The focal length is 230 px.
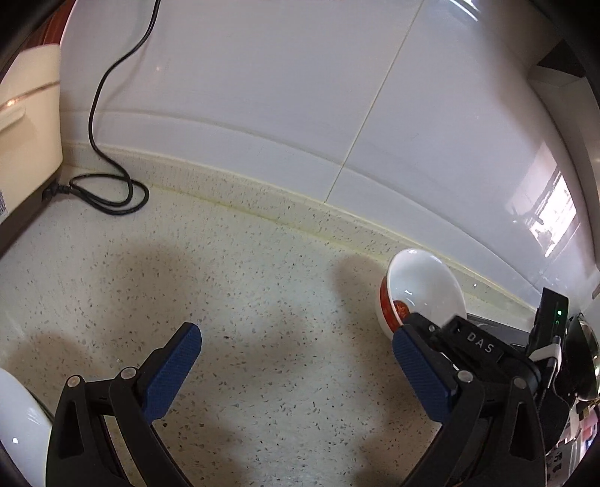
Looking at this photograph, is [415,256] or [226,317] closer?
[226,317]

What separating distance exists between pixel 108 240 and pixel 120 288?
6.5 centimetres

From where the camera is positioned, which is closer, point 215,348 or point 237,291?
point 215,348

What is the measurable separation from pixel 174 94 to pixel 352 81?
20.7cm

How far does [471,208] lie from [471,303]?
185mm

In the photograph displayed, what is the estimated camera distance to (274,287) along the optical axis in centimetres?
21.9

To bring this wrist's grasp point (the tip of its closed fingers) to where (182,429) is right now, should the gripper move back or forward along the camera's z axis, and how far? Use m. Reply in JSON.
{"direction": "back", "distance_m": 0.027}

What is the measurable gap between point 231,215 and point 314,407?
22.5 centimetres

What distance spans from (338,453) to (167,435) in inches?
4.70

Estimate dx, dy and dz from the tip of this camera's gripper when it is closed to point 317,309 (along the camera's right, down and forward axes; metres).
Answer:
(0.021, 0.015, 0.087)

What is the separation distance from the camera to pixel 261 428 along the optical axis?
12.4 cm

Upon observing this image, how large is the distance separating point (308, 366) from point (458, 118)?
0.321 m

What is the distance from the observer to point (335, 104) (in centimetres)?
21.0

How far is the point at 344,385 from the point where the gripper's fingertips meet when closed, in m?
0.090

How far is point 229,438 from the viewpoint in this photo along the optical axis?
4.39 inches

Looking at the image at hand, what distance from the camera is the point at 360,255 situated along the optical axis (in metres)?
0.309

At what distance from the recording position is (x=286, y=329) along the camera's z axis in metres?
0.191

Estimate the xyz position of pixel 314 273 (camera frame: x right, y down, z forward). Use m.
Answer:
(0.020, 0.018, 0.252)

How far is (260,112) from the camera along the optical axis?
22.0cm

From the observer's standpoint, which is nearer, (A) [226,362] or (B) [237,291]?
(A) [226,362]

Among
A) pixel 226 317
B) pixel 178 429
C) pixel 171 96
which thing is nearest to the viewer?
pixel 178 429

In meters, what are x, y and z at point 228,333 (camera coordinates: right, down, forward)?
(-0.052, 0.060, 0.168)

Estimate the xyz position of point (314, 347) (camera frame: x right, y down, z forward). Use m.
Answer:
(0.016, 0.077, 0.186)

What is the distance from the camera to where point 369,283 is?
274 millimetres

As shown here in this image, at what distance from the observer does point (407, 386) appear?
0.183 meters

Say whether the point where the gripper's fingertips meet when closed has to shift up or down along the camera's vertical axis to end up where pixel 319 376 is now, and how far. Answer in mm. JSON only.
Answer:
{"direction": "down", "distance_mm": 61}

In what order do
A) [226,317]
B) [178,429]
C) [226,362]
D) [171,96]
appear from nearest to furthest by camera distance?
[178,429] < [226,362] < [226,317] < [171,96]
